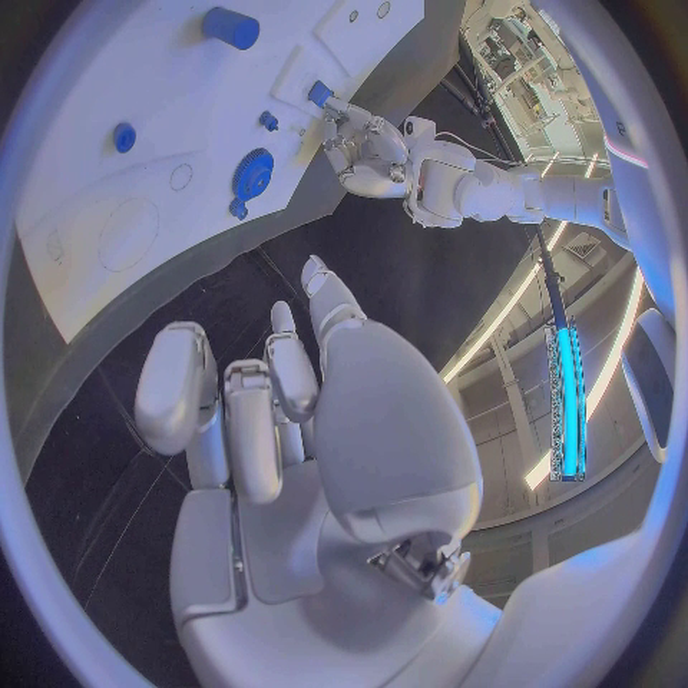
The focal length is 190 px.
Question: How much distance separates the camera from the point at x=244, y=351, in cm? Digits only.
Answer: 79.7

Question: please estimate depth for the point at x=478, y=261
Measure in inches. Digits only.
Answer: 39.4

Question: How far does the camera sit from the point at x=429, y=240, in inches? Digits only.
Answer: 38.1

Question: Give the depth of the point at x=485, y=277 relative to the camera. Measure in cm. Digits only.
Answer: 103.9

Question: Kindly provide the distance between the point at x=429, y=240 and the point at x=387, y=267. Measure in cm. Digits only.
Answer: 27.9

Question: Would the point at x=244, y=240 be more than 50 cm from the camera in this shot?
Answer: No.

